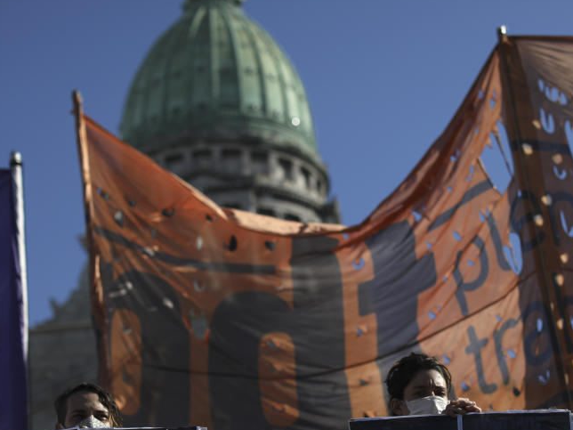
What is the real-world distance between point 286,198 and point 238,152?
323 centimetres

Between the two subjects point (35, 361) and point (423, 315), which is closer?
point (423, 315)

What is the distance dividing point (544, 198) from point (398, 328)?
169 cm

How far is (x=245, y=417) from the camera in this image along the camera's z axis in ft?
34.9

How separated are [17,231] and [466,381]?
422 cm

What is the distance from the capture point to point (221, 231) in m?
11.6

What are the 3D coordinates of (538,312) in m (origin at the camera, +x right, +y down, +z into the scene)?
(1.87, 0.73, 9.41)

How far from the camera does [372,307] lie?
427 inches

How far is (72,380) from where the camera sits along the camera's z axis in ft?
129

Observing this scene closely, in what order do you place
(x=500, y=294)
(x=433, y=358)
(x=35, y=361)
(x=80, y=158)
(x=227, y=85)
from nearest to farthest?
(x=433, y=358)
(x=500, y=294)
(x=80, y=158)
(x=35, y=361)
(x=227, y=85)

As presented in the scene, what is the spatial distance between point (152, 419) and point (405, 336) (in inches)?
87.4

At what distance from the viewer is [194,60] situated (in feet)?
205

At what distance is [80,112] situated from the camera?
12.0 meters

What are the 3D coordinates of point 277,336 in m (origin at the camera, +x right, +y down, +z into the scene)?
(-0.08, 1.05, 10.98)

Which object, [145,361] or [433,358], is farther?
[145,361]

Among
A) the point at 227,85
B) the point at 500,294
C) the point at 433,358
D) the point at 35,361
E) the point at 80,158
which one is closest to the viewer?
the point at 433,358

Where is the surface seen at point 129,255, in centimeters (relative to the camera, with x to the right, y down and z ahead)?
(-140, 36, 1133)

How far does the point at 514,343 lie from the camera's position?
9.67 meters

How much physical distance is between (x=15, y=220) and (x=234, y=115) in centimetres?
5004

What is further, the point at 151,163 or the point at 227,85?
the point at 227,85

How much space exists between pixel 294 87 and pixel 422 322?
54576 millimetres

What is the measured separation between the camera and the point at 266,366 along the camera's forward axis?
10.9 metres

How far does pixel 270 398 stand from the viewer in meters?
10.7
